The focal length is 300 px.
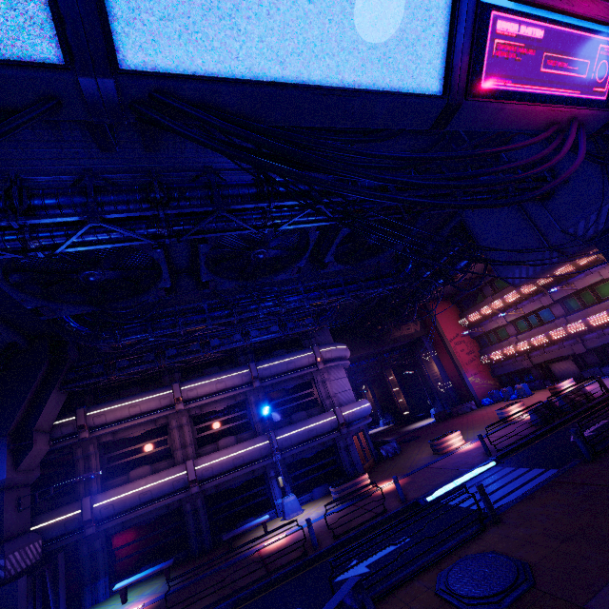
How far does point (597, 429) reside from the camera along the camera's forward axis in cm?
1448

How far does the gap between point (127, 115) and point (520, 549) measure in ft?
39.1

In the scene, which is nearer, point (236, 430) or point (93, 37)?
point (93, 37)

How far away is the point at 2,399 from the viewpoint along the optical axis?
13.9 metres

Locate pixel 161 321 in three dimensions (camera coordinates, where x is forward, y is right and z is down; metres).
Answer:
(13.32, -6.26, 0.73)

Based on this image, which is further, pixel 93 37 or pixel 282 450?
pixel 282 450

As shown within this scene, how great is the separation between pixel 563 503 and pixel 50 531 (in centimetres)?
2158

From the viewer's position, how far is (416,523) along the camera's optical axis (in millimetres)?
11539

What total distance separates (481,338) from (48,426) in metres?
39.3

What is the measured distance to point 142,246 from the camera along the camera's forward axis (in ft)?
33.3

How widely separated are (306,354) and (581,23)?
64.3 ft

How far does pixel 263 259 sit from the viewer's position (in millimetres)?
13227

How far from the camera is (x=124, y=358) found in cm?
1706

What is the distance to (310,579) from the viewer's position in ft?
33.6

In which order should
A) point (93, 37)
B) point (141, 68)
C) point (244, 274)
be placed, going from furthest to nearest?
point (244, 274) > point (141, 68) > point (93, 37)

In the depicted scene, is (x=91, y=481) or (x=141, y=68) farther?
(x=91, y=481)

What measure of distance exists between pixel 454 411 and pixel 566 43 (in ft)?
109

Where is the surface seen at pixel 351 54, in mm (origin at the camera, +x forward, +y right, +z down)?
(4105, 635, -3368)

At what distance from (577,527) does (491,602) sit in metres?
3.44

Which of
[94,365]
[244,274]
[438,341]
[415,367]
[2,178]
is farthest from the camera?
[415,367]

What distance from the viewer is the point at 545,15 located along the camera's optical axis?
17.0ft

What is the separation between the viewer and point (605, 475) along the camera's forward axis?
9.70m

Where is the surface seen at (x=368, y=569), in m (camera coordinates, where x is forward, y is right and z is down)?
(9.61, 2.03, 8.36)
